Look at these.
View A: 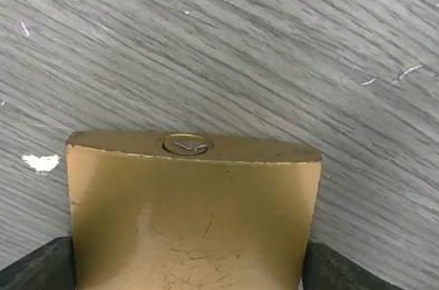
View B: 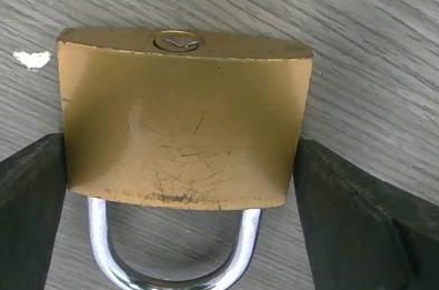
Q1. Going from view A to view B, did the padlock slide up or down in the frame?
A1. Up.

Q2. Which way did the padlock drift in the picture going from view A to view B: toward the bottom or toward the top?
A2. Toward the top.

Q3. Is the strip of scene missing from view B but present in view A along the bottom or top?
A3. Top.

